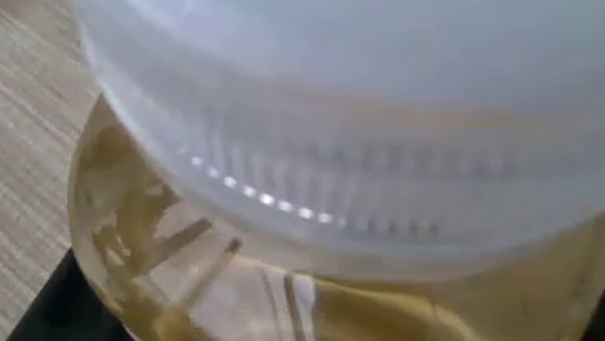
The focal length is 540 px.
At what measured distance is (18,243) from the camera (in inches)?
8.00

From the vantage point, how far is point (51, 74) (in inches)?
9.27

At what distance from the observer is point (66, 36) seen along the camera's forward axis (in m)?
0.244

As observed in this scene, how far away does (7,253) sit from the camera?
0.202 meters

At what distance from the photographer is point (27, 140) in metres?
0.222

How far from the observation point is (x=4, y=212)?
0.209 meters

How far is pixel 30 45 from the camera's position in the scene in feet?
0.795
